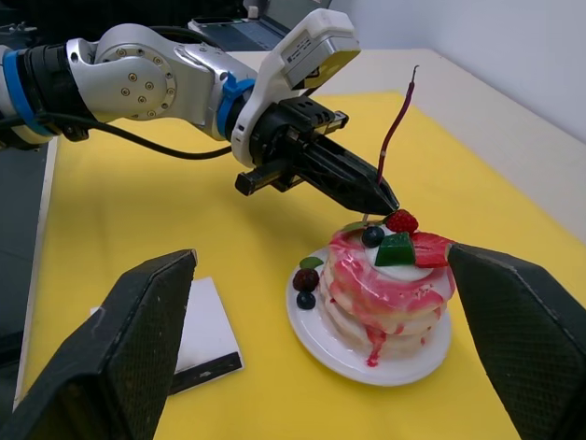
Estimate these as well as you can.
From the camera's viewpoint, the farther of the point at x=318, y=255 and the strawberry at x=402, y=222 is the point at x=318, y=255.
From the camera's viewpoint, the farther of the point at x=364, y=200 and the point at x=479, y=276 is the point at x=364, y=200.
From the camera's viewpoint, the farther of the point at x=517, y=345 and the point at x=451, y=248 is the point at x=451, y=248.
